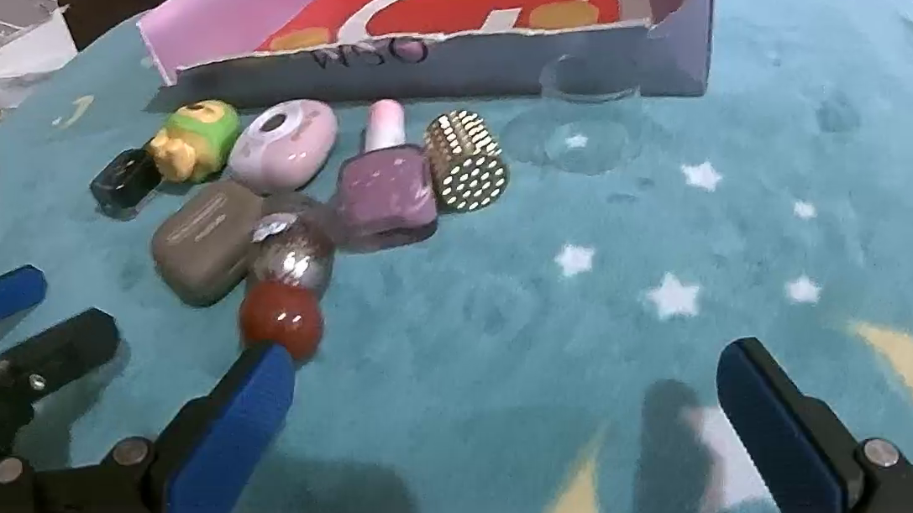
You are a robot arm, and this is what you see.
How about the pink nail polish bottle, does it exceed 6 centimetres across? Format: JSON
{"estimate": false}
Camera-wise, the shallow pink box or the pink nail polish bottle, which is closer? Format: JSON
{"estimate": "pink nail polish bottle"}
